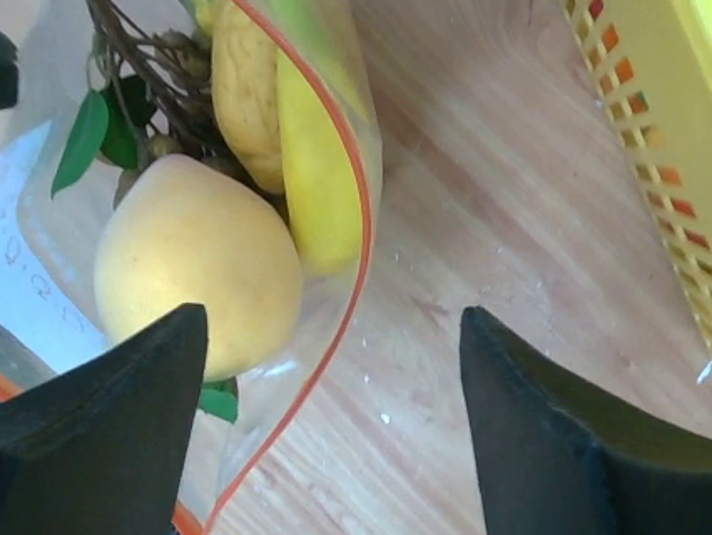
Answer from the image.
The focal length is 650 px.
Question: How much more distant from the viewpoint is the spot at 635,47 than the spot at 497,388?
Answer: The gap is 121 mm.

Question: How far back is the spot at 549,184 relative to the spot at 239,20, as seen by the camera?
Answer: by 124 mm

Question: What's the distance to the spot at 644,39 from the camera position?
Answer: I'd estimate 219 mm.

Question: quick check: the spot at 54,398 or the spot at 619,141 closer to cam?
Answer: The spot at 54,398, it seems.

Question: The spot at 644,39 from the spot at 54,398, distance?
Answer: It comes to 214 mm.

